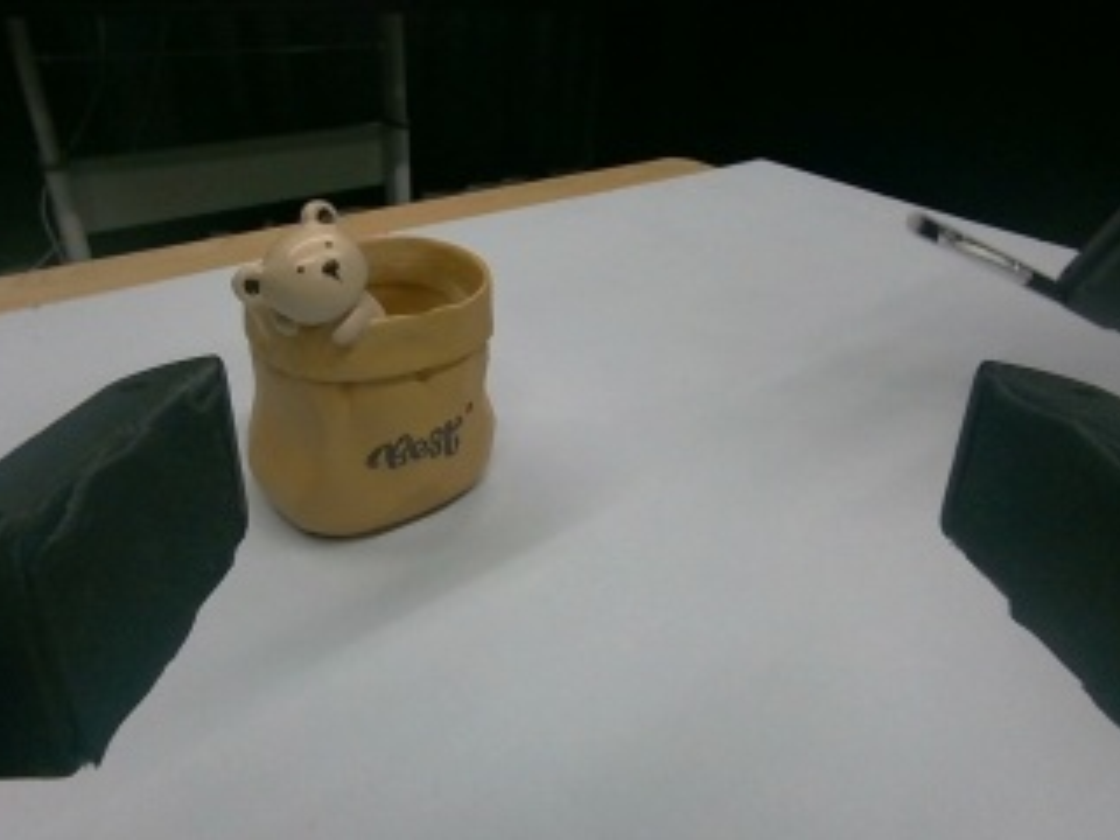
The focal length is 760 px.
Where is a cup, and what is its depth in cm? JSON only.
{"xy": [372, 404], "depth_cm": 22.8}
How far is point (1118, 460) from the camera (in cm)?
7.2
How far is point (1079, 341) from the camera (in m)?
0.42
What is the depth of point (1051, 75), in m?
0.94
